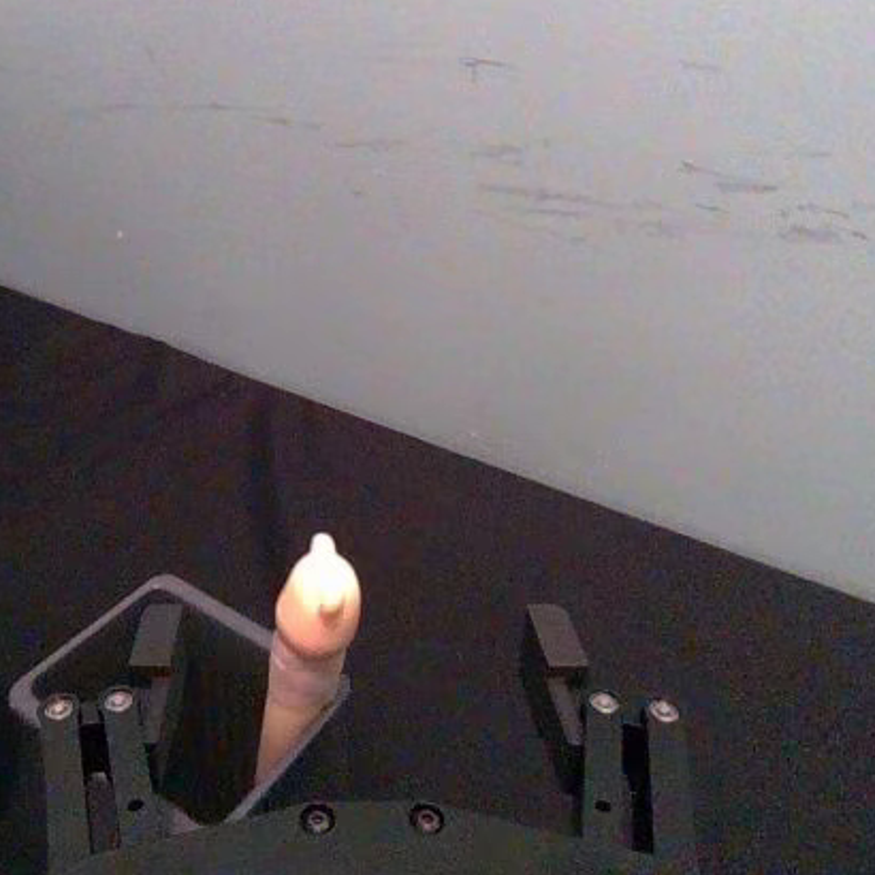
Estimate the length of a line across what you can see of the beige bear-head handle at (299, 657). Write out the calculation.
Actual span: about 1.6 cm
Opposite edges: (269, 654), (341, 663)
Span in the image = sqrt((341 - 269)^2 + (663 - 654)^2) = 73 px
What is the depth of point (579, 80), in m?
0.380
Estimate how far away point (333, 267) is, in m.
0.507
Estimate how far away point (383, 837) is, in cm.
9.6
